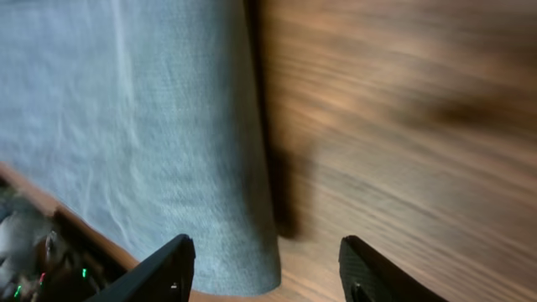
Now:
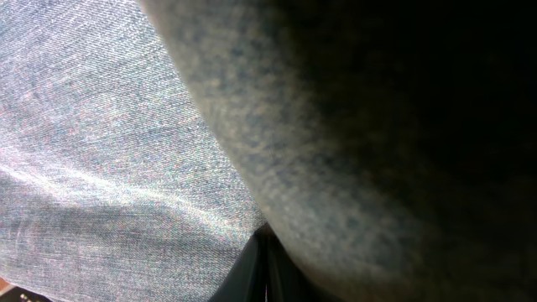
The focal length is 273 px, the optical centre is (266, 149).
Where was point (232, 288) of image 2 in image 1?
on the gripper
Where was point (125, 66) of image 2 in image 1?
out of view
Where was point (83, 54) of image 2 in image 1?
out of view
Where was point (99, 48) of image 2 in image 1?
out of view
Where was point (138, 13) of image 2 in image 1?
out of view
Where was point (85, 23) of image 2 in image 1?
out of view
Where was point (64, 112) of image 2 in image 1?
out of view
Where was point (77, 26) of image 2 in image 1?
out of view
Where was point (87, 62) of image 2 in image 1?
out of view
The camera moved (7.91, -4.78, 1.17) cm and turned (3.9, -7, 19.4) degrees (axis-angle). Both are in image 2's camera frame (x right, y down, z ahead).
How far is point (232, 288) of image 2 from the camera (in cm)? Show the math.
Match in image 1: it moves with the camera, so can't triangulate
Depth by eye ≈ 5.9 cm
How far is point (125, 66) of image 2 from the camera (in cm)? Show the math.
Match in image 1: out of view, so can't triangulate
Depth by eye ≈ 10.4 cm
